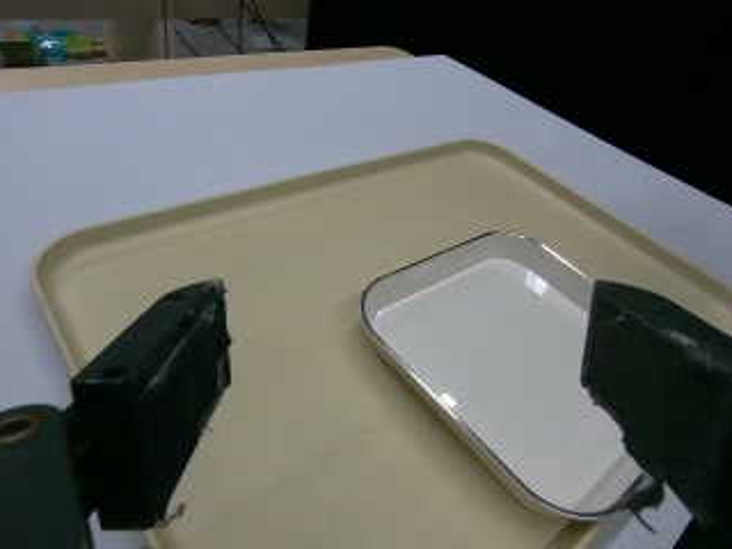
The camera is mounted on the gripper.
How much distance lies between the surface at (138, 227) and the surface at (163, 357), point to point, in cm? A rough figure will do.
24
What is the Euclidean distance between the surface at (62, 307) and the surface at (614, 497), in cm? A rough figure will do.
27
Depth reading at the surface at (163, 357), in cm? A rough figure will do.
7
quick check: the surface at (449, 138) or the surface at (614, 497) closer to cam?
surface at (614, 497)
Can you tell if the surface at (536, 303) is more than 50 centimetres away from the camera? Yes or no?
No
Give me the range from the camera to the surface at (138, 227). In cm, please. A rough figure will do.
29
